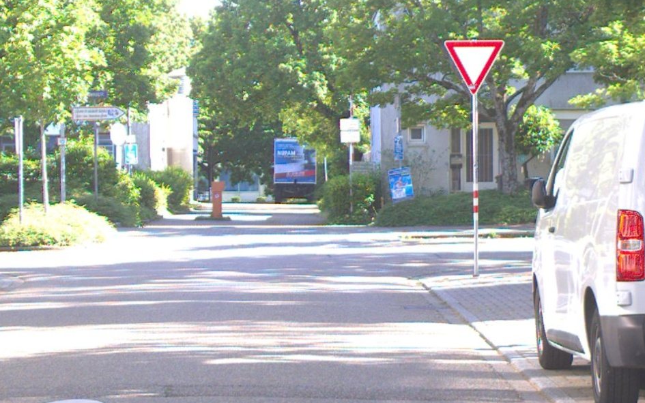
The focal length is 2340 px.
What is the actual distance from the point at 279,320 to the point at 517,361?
440cm

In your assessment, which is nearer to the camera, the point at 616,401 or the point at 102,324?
the point at 616,401

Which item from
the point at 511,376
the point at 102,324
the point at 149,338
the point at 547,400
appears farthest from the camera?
the point at 102,324

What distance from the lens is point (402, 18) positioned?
62.8 m

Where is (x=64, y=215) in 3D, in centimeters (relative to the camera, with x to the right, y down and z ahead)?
(-550, 31, 4983)

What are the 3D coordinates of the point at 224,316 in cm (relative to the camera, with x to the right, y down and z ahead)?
(-98, 113, 2320)

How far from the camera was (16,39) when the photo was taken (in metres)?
50.4

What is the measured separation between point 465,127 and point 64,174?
43.3ft

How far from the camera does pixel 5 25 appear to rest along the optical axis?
59941 millimetres

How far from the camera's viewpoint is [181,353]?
1874 cm

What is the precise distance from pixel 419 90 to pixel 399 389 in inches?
1905

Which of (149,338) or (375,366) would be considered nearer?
(375,366)

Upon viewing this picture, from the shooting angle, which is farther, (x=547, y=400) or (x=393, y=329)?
(x=393, y=329)

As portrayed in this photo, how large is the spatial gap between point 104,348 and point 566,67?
1588 inches

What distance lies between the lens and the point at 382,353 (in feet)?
62.6

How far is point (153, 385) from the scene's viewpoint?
53.2 ft

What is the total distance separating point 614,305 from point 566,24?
155ft

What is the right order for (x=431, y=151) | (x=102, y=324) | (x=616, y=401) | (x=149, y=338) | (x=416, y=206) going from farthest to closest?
1. (x=431, y=151)
2. (x=416, y=206)
3. (x=102, y=324)
4. (x=149, y=338)
5. (x=616, y=401)

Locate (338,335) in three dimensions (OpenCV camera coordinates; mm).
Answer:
(145, 1199, 21072)

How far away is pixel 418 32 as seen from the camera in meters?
59.9

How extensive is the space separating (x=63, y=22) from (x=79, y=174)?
1218 centimetres

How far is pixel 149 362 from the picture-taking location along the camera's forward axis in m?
18.0

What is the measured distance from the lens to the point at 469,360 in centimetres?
1874
